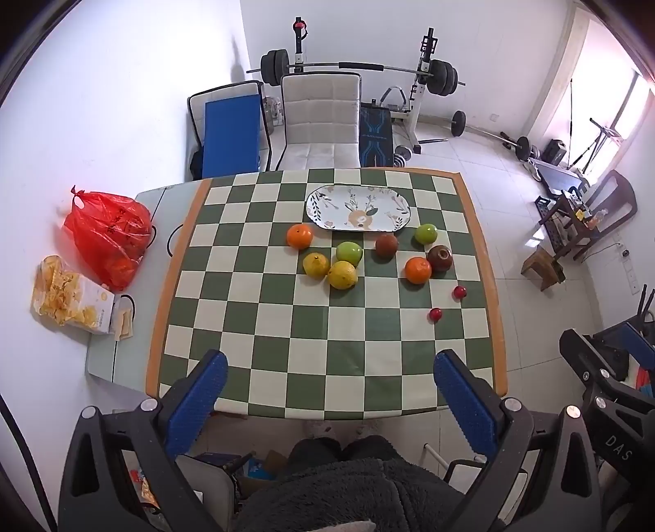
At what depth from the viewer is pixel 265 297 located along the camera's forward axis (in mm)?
552

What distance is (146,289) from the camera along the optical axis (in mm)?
562

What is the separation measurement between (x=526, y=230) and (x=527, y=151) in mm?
1111

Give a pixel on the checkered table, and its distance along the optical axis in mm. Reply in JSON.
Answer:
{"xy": [328, 327], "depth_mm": 523}

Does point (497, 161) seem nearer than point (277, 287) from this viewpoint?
No

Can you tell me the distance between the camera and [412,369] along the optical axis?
0.482 metres

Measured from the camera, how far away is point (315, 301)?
54.8cm

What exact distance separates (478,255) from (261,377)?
619mm

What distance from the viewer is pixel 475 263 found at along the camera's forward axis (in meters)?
0.585

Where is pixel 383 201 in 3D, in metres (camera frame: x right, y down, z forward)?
(0.149, -0.207, 0.657)

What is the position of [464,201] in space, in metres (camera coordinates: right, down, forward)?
(0.421, -0.235, 0.677)

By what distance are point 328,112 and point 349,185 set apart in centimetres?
73.0

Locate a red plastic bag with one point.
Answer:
(109,235)

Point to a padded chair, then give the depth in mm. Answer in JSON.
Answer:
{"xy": [321, 119], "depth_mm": 1119}

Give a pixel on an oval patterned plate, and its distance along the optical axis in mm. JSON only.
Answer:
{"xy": [358, 209], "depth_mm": 647}

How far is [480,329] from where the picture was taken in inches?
20.13

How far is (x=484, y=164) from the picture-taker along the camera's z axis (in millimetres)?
1836

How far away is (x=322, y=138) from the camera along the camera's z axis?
1214 millimetres

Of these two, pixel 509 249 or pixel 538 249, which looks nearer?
pixel 538 249

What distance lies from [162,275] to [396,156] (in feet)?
5.451

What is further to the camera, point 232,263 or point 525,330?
point 525,330
